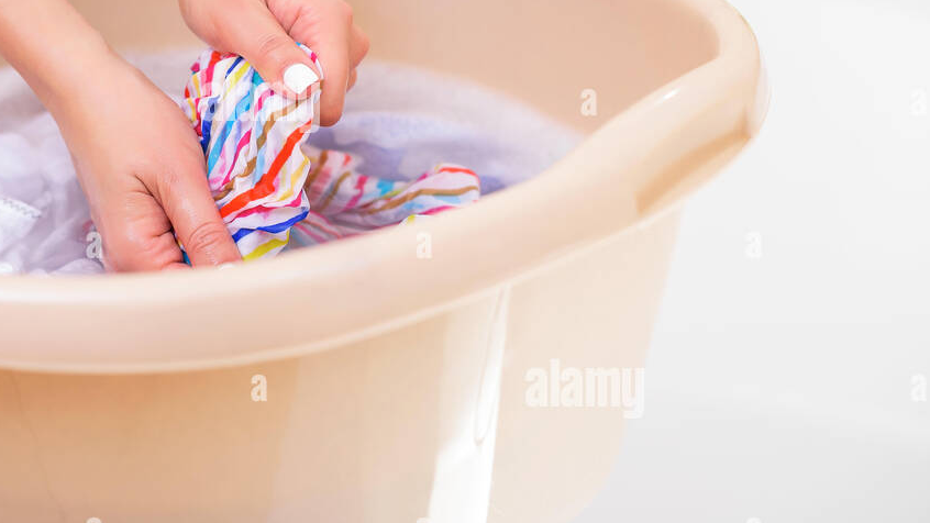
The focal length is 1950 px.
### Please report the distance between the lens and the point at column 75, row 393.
87.0 cm.

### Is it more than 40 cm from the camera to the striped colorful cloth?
Yes.

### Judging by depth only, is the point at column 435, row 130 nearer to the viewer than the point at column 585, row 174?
No.

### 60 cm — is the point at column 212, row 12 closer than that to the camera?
No.

